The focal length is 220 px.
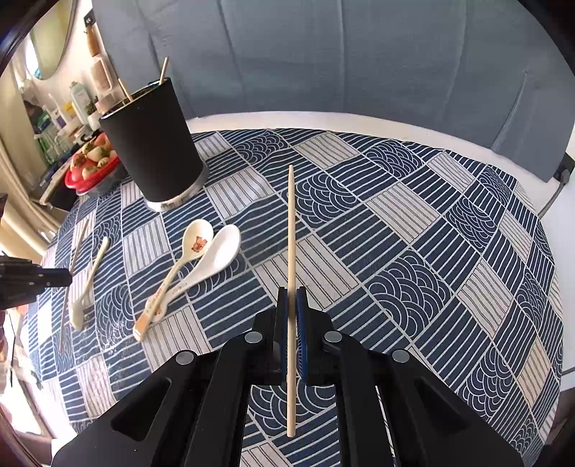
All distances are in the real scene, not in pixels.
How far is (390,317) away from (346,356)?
132 millimetres

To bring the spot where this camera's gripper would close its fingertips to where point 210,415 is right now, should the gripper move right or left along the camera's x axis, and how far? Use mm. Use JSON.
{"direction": "left", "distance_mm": 21}

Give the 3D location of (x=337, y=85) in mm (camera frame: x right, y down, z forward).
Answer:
(90, -275, 320)

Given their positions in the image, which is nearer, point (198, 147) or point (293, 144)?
point (293, 144)

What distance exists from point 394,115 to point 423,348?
386 millimetres

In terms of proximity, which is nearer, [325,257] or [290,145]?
[325,257]

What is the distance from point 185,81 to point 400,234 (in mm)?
511

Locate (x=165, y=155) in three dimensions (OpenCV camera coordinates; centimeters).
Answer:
(-15.0, -10.3, 22.9)

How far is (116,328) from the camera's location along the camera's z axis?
18.5 centimetres

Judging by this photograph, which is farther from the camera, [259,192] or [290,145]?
[290,145]

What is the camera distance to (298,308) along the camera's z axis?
0.102m

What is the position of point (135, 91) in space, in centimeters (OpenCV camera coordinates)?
(-40.6, -39.6, 38.4)

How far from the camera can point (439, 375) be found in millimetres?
134

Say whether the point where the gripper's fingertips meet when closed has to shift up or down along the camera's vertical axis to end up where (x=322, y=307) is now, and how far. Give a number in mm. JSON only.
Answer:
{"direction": "down", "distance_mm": 24}

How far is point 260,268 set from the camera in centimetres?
21.6

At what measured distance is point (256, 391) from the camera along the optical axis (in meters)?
0.152

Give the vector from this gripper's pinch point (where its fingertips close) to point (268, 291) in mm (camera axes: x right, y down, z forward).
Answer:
(-19, 12, 72)

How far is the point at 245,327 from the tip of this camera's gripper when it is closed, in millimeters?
79

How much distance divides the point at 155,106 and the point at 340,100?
315 millimetres

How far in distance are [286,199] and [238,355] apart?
216 mm

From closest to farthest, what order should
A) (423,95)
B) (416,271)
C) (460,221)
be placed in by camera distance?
(416,271) < (460,221) < (423,95)

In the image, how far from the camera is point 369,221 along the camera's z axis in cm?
23.4

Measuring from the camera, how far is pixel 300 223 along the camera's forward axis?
0.242m

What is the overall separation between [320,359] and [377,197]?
0.746 feet

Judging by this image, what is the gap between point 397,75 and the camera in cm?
26.4

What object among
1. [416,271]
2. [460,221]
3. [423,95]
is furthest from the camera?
[423,95]

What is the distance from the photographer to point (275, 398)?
0.480ft
